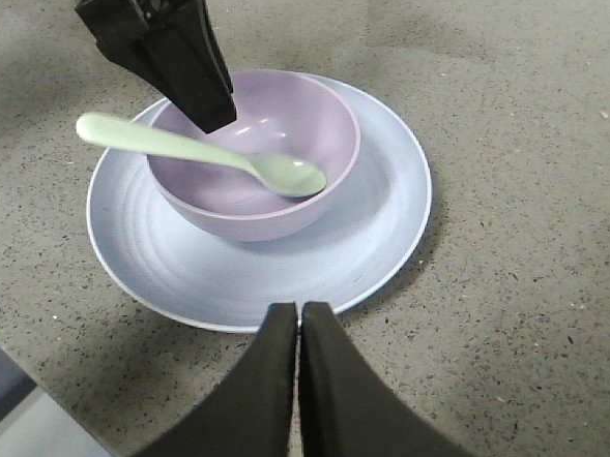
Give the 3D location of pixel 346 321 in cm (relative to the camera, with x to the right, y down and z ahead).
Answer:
(2.6, 5.7, 31.8)

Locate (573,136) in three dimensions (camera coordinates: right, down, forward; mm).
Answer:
(214, -73, 414)

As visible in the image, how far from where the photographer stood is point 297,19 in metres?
0.529

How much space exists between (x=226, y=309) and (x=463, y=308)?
0.146m

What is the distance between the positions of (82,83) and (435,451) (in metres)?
0.489

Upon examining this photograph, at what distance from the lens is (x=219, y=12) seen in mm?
538

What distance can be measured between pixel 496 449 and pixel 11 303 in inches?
11.86

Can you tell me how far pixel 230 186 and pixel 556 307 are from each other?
22.9cm

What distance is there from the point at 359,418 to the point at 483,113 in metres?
0.407

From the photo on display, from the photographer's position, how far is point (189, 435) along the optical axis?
0.067 meters

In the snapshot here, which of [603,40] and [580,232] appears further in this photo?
[603,40]

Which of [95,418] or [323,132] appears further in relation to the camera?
[323,132]

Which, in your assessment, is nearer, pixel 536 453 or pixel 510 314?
pixel 536 453

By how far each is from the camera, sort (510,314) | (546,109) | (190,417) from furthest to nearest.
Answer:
(546,109) → (510,314) → (190,417)

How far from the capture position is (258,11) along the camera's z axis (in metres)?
0.538

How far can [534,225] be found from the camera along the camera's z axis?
14.17 inches

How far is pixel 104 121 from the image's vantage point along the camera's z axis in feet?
1.024

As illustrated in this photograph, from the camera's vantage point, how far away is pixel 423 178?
1.149 feet

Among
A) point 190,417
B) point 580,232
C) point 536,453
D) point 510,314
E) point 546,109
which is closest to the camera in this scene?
point 190,417

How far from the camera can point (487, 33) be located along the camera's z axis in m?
0.507

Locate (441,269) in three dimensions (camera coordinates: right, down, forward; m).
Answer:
(0.090, 0.027, 0.339)

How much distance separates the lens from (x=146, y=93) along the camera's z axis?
461 mm
